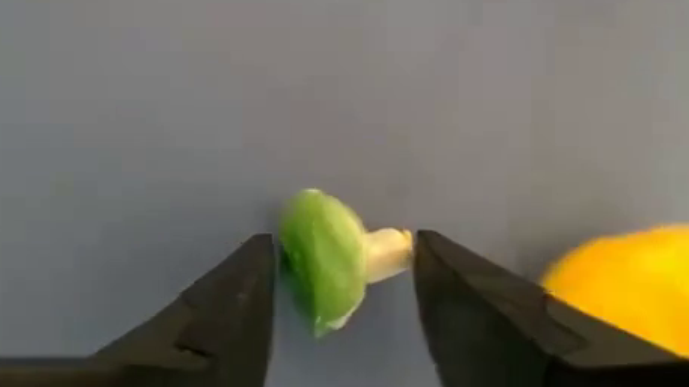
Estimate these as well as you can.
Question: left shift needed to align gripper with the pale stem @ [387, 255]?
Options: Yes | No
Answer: No

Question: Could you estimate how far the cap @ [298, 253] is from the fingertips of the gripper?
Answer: 1.1 cm.

